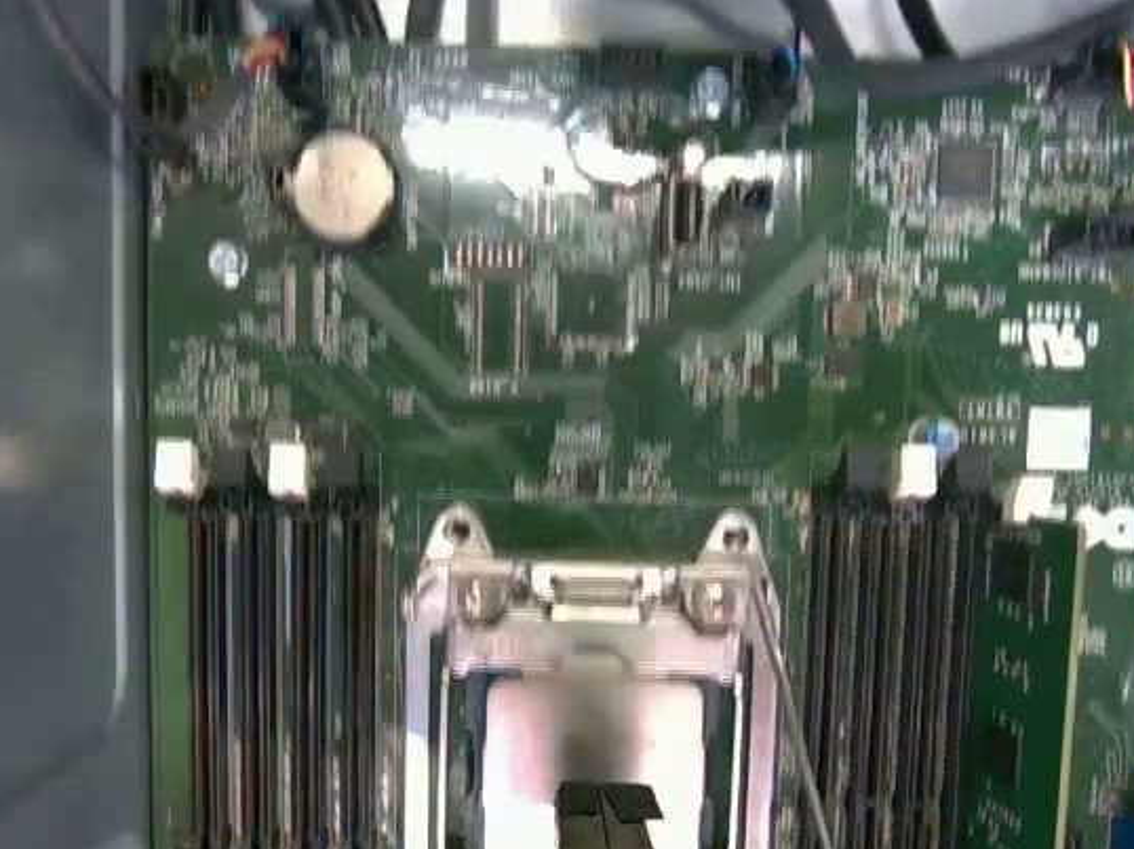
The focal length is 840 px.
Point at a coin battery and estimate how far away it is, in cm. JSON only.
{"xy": [340, 186], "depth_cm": 16.1}
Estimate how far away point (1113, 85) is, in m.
0.156
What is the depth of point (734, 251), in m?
0.168
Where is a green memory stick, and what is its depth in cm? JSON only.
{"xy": [1019, 719], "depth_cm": 15.3}
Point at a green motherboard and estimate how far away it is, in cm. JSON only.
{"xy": [515, 340], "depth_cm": 16.9}
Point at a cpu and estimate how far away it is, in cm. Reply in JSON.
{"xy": [597, 719], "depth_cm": 16.6}
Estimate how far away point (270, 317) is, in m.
0.168
